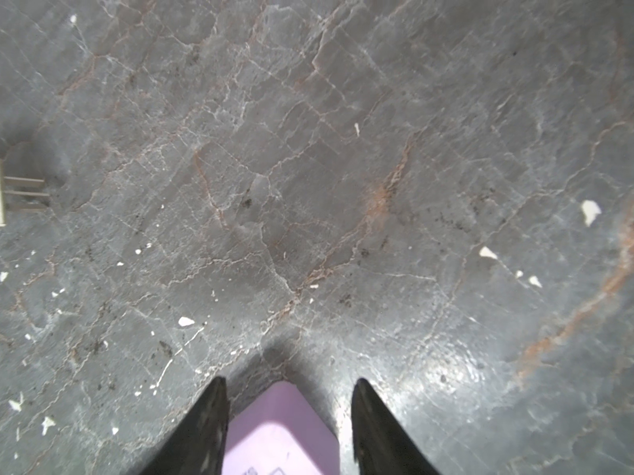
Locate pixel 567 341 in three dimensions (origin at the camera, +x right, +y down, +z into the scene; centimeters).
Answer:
(11.8, 4.6, 14.0)

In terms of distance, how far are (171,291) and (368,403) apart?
0.388ft

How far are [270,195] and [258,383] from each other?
0.317 feet

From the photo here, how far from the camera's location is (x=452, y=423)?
142 mm

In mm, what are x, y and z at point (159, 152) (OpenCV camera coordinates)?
(-89, -45, 142)

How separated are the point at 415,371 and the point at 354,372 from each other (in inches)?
1.21

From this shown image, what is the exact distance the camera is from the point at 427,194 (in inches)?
5.49

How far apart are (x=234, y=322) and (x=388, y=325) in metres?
0.082

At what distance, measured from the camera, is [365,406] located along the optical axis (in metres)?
0.078

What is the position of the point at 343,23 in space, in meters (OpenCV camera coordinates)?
(0.013, -0.103, 0.138)

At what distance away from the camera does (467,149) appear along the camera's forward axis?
13.8 cm

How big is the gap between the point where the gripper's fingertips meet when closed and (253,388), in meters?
0.062

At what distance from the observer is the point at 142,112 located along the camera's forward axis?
0.465 feet

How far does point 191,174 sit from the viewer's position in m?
0.142

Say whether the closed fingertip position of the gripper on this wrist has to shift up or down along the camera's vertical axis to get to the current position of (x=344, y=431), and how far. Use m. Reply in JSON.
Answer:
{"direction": "down", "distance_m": 0.046}

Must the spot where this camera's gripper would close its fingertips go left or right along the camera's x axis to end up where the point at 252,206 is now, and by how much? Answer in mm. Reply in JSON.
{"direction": "left", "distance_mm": 25}

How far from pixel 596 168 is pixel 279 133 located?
0.493 feet

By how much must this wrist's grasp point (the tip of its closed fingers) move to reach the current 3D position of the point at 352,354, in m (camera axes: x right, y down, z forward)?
(0.029, 0.007, 0.048)

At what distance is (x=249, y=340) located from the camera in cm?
14.3

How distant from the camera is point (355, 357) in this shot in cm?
14.2

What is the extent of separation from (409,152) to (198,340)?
0.482ft

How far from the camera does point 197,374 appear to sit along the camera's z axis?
0.474 ft
